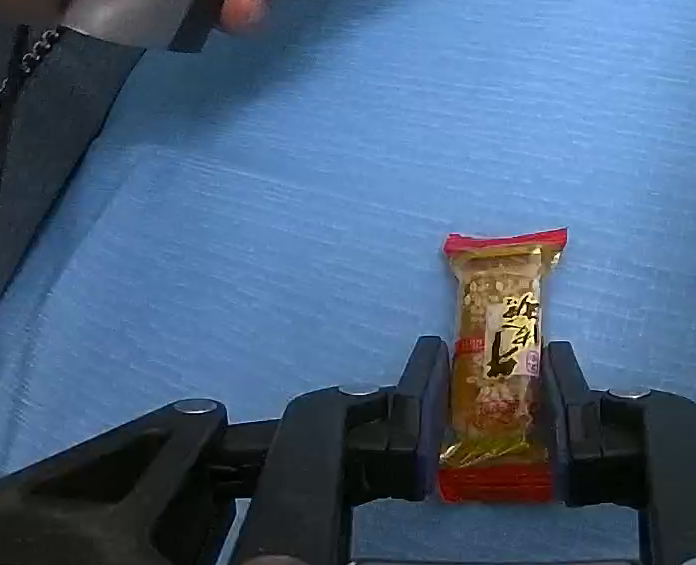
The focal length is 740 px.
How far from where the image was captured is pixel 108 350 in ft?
0.766

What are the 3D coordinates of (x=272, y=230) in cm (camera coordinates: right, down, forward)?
(-2.4, -1.6, 23.7)

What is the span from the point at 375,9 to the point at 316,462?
23.4 centimetres

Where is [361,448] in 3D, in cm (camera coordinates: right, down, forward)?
(0.1, 2.2, 9.9)

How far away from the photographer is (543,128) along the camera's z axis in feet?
0.742

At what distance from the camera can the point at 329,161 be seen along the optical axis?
245 mm

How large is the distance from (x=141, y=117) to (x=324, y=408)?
8.77 inches

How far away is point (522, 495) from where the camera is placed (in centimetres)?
14.8

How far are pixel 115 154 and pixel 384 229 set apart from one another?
0.124m

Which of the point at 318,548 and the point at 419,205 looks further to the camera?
the point at 419,205

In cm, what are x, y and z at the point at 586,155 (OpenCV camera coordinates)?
(7.1, -3.8, 21.6)

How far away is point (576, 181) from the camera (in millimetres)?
212

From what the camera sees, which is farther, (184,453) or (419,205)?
(419,205)

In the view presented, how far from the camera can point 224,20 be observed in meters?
0.201

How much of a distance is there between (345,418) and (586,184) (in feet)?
0.462

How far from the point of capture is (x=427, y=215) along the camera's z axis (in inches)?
8.67

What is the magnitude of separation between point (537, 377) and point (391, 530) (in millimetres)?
54

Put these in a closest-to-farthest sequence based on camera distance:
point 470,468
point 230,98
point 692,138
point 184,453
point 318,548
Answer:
point 318,548, point 184,453, point 470,468, point 692,138, point 230,98

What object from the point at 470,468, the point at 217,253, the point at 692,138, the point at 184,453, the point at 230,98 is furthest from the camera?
the point at 230,98

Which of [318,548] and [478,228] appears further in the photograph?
[478,228]

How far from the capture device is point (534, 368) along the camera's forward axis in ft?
0.507

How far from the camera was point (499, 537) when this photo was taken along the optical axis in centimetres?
16.0

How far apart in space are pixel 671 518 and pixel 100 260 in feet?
0.745
